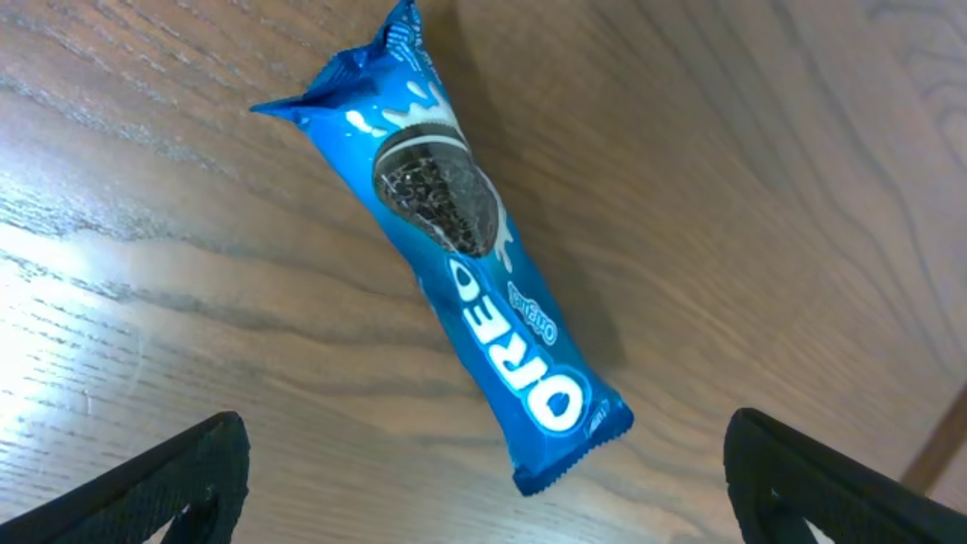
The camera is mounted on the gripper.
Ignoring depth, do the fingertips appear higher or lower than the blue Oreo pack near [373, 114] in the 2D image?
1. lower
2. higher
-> 1.
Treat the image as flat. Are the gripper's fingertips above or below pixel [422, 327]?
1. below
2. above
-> 1.
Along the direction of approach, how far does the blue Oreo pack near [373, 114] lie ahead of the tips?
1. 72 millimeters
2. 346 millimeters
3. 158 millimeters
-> 1.
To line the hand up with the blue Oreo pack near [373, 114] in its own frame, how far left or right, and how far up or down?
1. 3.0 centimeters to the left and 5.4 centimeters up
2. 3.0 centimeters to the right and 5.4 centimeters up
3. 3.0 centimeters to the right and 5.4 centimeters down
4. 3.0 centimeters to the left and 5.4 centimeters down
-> 1.
